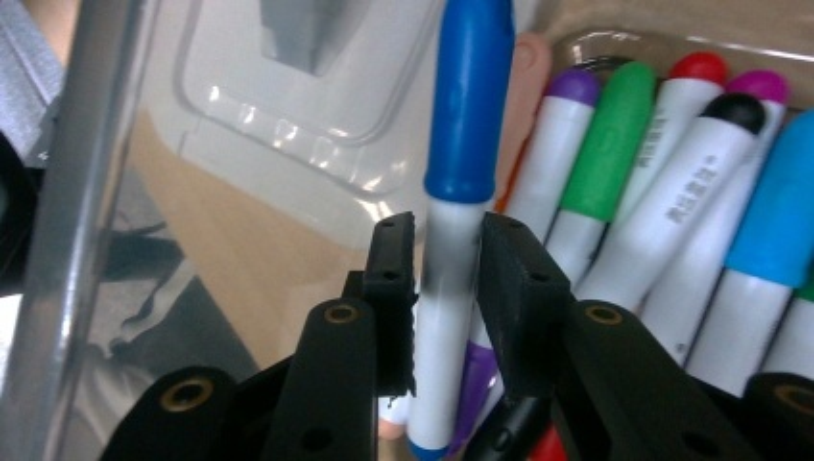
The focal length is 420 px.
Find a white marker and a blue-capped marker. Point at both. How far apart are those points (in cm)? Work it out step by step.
White marker: at (646, 237), depth ≈ 11.3 cm
Blue-capped marker: at (477, 47), depth ≈ 8.5 cm
Gap across the image ≈ 6.4 cm
Depth gap = 11.3 − 8.5 = 2.8 cm
Distance = √(gap across the image² + depth gap²) = √(6.4² + 2.8²) = 7.0 cm
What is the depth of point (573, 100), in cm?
12.0
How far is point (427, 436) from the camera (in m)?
0.112
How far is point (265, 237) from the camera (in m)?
0.195
